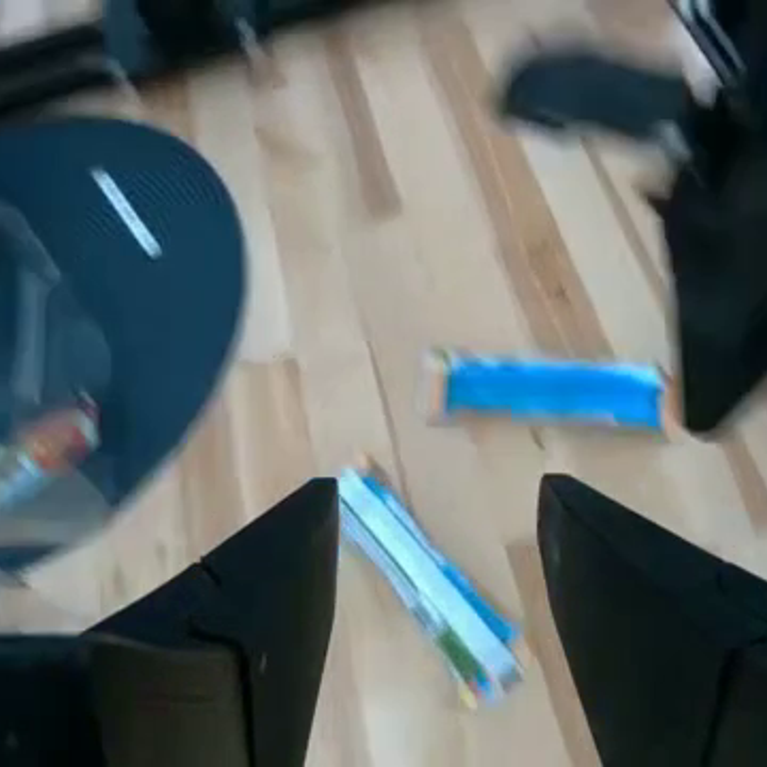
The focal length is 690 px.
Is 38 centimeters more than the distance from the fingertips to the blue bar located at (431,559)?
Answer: yes
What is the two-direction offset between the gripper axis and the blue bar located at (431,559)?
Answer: 1.4 centimeters to the right, then 13.8 centimeters down
